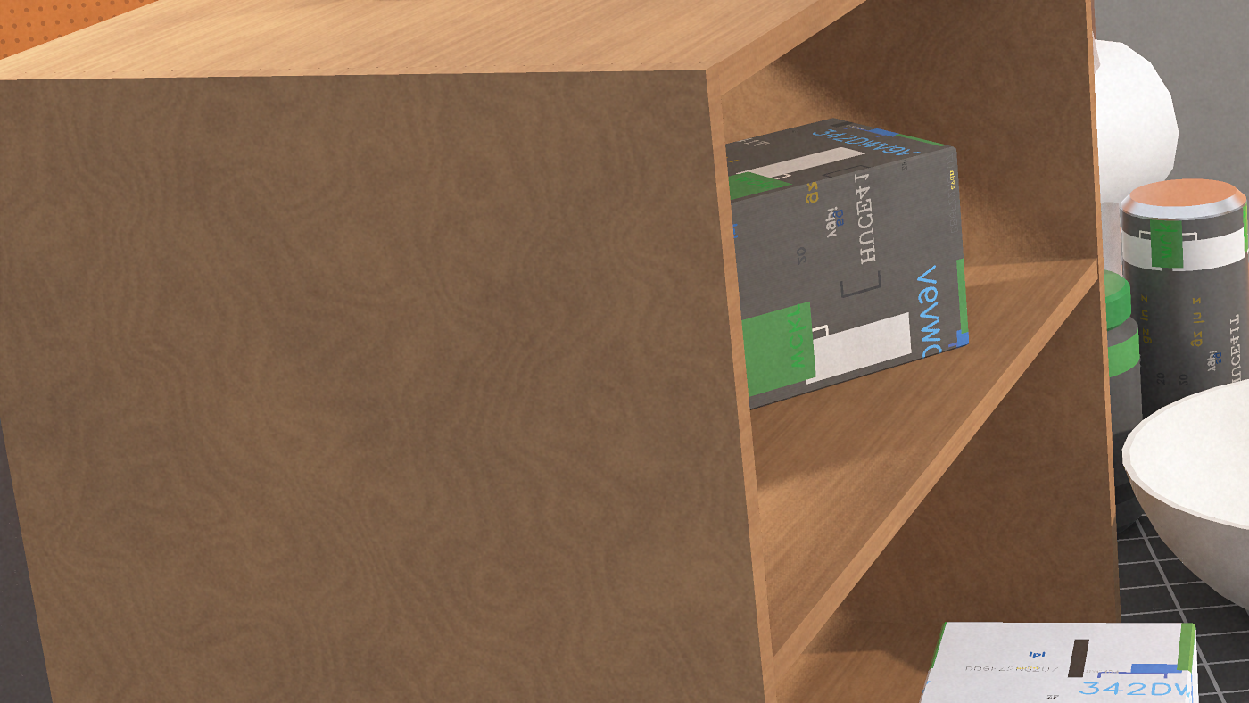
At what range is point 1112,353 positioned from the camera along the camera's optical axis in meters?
1.097

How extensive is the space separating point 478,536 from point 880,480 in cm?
14.9

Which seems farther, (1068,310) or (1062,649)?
(1068,310)

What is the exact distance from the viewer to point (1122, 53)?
1.300 m

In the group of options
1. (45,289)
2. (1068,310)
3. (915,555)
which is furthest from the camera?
(915,555)

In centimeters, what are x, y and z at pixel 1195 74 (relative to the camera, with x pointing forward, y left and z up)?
(347.2, -75.0, 36.4)

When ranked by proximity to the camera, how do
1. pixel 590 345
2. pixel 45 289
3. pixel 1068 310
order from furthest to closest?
pixel 1068 310, pixel 45 289, pixel 590 345

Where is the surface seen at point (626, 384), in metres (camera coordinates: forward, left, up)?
(0.643, -0.001, -0.008)

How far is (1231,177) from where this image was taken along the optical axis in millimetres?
3514

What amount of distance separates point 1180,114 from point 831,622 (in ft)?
8.389

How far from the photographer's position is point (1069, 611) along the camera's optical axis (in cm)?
101.4

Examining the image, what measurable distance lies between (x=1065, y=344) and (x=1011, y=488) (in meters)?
0.063

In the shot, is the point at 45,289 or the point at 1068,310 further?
the point at 1068,310

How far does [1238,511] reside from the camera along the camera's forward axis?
1.087m

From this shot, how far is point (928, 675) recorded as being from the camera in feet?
2.384

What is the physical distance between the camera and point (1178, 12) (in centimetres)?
344.8

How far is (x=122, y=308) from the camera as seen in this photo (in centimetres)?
69.6

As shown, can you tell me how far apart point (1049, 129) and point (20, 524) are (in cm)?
41.1

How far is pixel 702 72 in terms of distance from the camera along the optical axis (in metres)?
0.609

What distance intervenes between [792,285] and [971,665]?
0.161 meters

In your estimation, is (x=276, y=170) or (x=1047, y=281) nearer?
(x=276, y=170)

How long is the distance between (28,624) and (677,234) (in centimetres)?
257.1

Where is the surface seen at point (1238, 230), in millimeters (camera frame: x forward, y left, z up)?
(1120, -260, 51)
